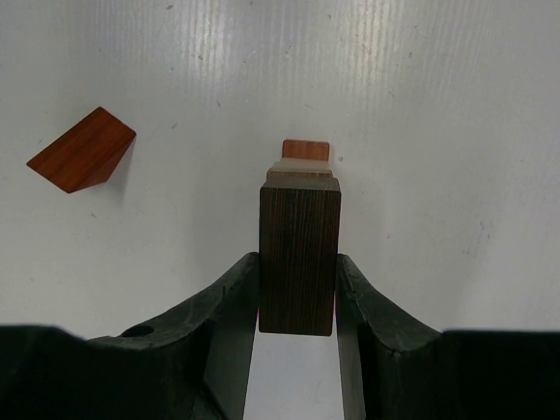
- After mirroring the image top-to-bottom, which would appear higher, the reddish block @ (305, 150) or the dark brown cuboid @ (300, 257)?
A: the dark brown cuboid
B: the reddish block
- A: the dark brown cuboid
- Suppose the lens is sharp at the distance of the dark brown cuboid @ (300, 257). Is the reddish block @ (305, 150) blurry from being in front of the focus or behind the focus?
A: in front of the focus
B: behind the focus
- B: behind the focus
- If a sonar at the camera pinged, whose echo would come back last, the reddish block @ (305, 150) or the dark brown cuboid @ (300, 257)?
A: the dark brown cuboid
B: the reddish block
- B: the reddish block
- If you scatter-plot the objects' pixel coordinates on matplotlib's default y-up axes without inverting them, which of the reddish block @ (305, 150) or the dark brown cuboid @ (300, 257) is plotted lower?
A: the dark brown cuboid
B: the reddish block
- B: the reddish block
